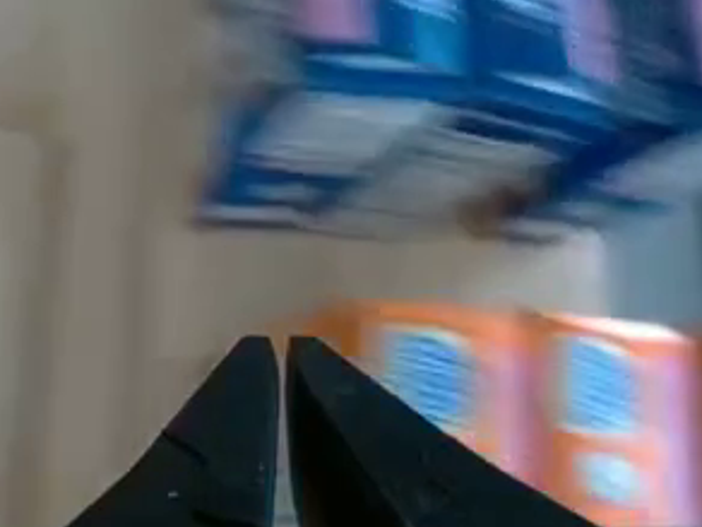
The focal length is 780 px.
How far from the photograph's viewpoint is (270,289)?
11.45 inches

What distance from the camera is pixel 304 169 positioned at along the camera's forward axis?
228 mm

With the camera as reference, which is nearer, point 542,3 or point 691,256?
point 542,3

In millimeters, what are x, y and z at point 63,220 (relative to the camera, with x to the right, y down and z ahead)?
(-117, -18, 305)

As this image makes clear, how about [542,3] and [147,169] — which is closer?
[542,3]

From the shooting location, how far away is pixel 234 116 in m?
0.223

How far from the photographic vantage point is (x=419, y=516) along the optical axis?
6.3 centimetres

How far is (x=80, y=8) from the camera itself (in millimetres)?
330

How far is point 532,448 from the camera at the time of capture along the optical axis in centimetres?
17.5

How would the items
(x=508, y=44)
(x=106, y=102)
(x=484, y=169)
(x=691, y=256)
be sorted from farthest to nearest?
(x=691, y=256) > (x=106, y=102) > (x=484, y=169) > (x=508, y=44)

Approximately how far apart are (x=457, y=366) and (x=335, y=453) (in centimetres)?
9.6

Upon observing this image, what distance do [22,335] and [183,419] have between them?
0.238 meters

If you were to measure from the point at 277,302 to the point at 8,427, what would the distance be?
112 mm

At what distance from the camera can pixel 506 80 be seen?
19.8cm

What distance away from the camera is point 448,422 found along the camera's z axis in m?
0.167

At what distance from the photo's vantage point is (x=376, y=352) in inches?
6.51

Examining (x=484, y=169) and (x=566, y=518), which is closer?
(x=566, y=518)

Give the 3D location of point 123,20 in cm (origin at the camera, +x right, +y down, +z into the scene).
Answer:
(-10.2, -10.9, 33.8)

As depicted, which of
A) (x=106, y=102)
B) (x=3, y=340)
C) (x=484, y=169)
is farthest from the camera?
(x=106, y=102)

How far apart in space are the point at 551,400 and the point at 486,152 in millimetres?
79

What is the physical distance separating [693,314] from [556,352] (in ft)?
5.032

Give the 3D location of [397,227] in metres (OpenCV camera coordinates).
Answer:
(0.016, -0.014, 0.298)

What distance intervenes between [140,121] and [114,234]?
0.053m
